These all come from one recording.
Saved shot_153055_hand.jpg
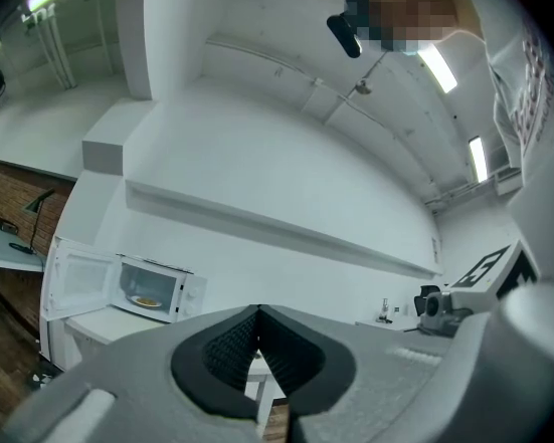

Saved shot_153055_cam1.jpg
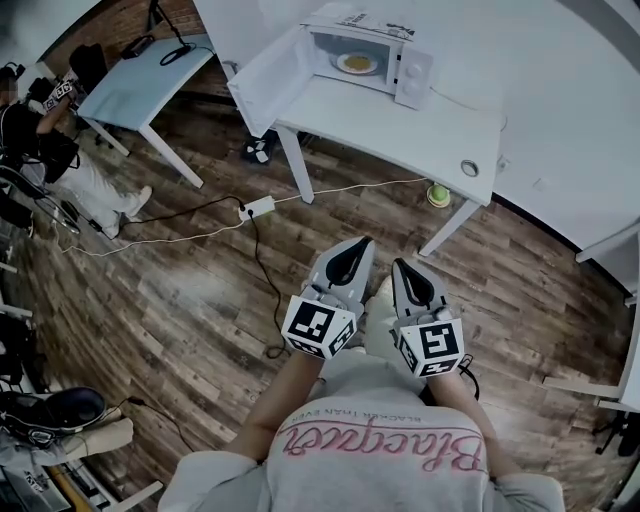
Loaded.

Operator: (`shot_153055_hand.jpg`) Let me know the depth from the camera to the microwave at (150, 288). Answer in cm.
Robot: 67.7 centimeters
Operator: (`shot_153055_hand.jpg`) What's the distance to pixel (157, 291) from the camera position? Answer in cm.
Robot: 69.1 centimeters
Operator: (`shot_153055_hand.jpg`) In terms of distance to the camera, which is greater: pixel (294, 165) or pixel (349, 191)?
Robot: pixel (349, 191)
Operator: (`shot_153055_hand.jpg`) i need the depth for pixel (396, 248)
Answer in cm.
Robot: 171.1 centimeters
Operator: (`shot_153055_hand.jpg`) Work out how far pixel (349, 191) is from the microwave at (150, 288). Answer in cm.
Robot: 193.8 centimeters
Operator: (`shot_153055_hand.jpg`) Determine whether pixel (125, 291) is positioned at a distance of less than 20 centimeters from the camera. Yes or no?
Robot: no
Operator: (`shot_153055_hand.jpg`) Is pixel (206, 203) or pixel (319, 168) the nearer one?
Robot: pixel (206, 203)
